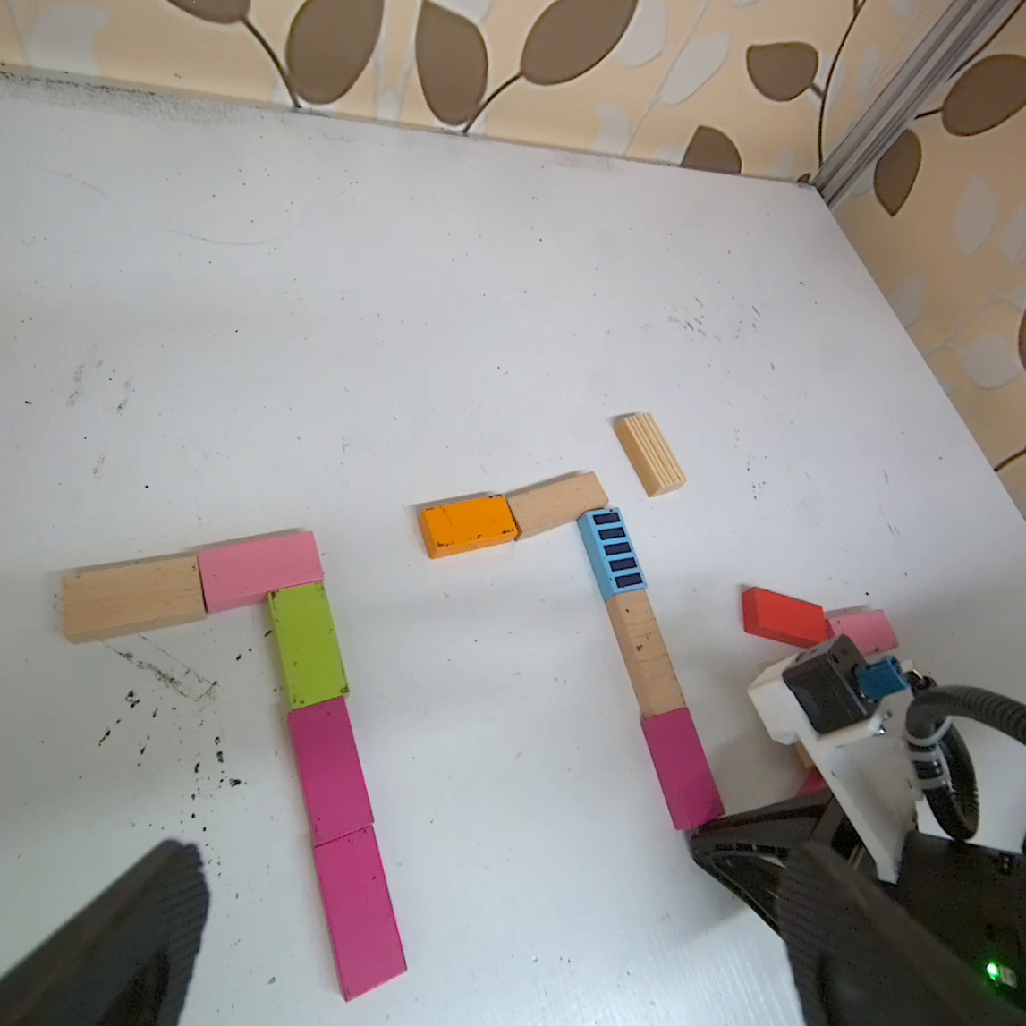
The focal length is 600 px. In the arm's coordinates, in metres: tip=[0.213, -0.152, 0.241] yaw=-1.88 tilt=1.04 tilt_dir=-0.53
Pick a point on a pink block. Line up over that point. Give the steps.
Pink block: pixel (347, 859)
Where the gripper would land: (333, 896)
Offset right in the image ≈ 0.005 m
Offset up in the image ≈ 0.014 m
Image right, in the arm's axes = (cos(yaw), sin(yaw)) = (cos(-1.88), sin(-1.88)) = (-0.304, -0.953)
Image up, in the arm's axes = (-sin(yaw), cos(yaw)) = (0.953, -0.304)
Move = offset right * image right + offset up * image up = 0.005 * (-0.304, -0.953) + 0.014 * (0.953, -0.304) = (0.012, -0.009) m
Target = tip + move = (0.213, -0.152) + (0.012, -0.009) = (0.225, -0.161) m
Distance to move = sqrt(0.012^2 + (-0.009)^2) = 0.015 m
Already lined up (within 0.02 m)? 0.015 < 0.02, so yes
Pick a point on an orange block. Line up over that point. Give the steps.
Orange block: pixel (460, 527)
Where the gripper would land: (333, 896)
Offset right in the image ≈ 0.051 m
Offset up in the image ≈ 0.186 m
Image right, in the arm's axes = (cos(yaw), sin(yaw)) = (cos(-1.88), sin(-1.88)) = (-0.304, -0.953)
Image up, in the arm's axes = (-sin(yaw), cos(yaw)) = (0.953, -0.304)
Move = offset right * image right + offset up * image up = 0.051 * (-0.304, -0.953) + 0.186 * (0.953, -0.304) = (0.162, -0.105) m
Target = tip + move = (0.213, -0.152) + (0.162, -0.105) = (0.375, -0.257) m
Distance to move = sqrt(0.162^2 + (-0.105)^2) = 0.193 m
Already lined up (within 0.02 m)? 0.193 >= 0.02, so no
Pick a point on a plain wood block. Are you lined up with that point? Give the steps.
Plain wood block: pixel (126, 597)
Where the gripper would land: (333, 896)
Offset right in the image ≈ -0.116 m
Offset up in the image ≈ 0.118 m
Image right, in the arm's axes = (cos(yaw), sin(yaw)) = (cos(-1.88), sin(-1.88)) = (-0.304, -0.953)
Image up, in the arm's axes = (-sin(yaw), cos(yaw)) = (0.953, -0.304)
Move = offset right * image right + offset up * image up = -0.116 * (-0.304, -0.953) + 0.118 * (0.953, -0.304) = (0.148, 0.075) m
Target = tip + move = (0.213, -0.152) + (0.148, 0.075) = (0.361, -0.077) m
Distance to move = sqrt(0.148^2 + 0.075^2) = 0.166 m
Lined up (within 0.02 m)? 0.166 >= 0.02, so no
